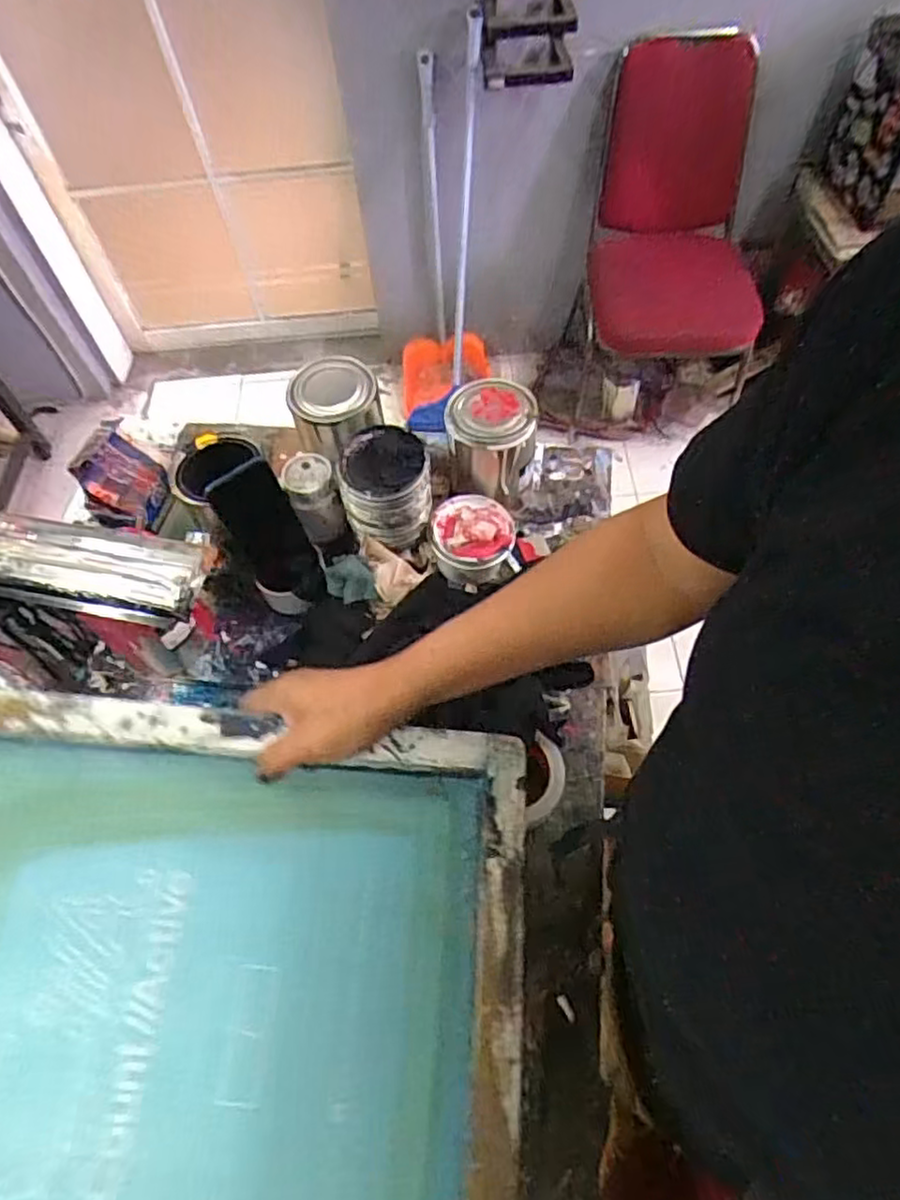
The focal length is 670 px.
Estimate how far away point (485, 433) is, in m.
0.795
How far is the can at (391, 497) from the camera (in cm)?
80.0
